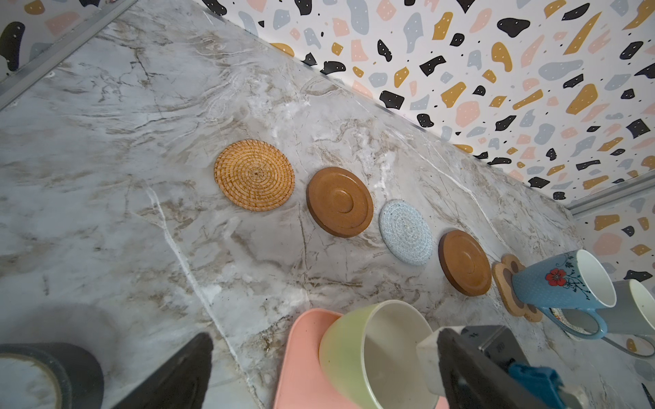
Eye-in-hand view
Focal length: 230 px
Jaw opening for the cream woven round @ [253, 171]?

10.6 centimeters

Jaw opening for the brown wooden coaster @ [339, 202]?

10.8 centimeters

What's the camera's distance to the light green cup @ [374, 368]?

25.0 centimeters

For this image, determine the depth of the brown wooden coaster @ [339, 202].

35.1 centimeters

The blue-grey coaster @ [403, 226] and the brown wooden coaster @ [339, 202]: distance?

11.9 centimeters

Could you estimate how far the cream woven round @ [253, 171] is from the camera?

31.7 centimeters

